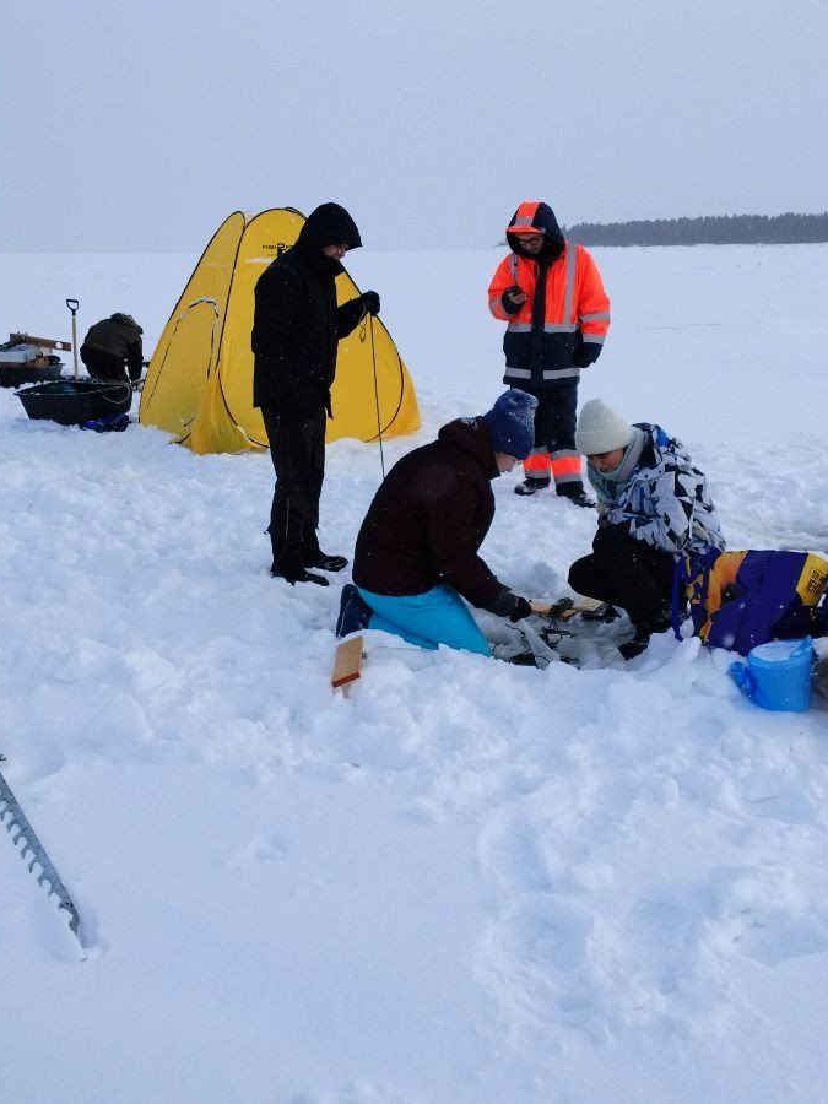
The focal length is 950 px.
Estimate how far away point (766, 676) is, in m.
2.926
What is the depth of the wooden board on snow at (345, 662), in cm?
318.6
